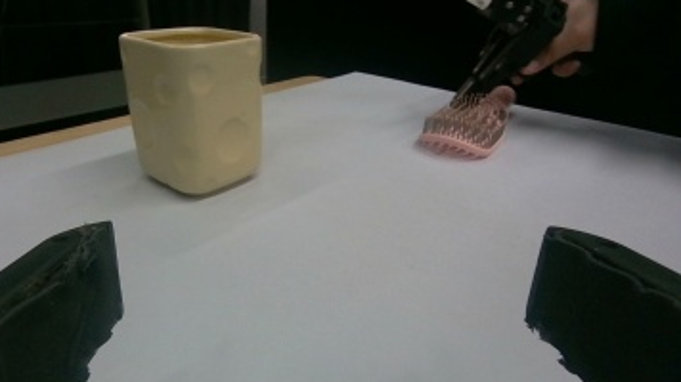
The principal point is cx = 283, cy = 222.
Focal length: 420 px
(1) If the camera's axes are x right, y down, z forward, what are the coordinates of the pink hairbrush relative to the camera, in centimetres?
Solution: (17.9, -9.3, 40.9)
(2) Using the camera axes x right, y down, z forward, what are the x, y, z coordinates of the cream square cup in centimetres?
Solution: (-5.9, -10.0, 26.2)
